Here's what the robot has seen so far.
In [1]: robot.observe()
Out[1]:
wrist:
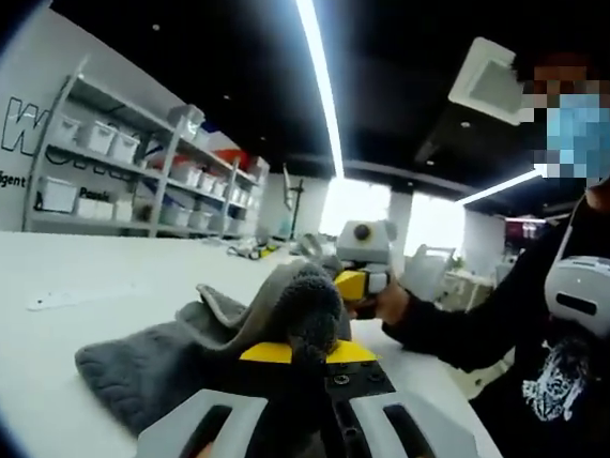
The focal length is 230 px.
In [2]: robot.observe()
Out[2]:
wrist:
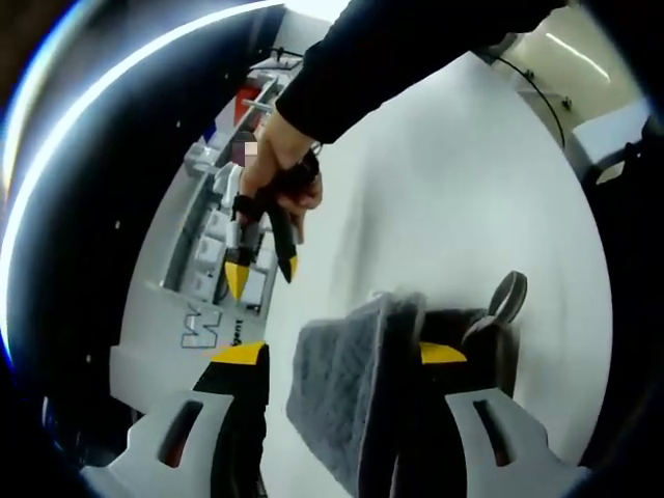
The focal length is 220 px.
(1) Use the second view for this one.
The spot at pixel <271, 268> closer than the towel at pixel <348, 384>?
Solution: no
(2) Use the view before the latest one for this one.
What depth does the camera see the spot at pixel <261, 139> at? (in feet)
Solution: around 14.5 feet
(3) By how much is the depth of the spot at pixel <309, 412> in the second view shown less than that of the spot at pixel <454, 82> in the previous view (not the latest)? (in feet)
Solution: 4.0 feet
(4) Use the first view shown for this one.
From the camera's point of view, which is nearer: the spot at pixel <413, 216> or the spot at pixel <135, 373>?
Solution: the spot at pixel <135, 373>
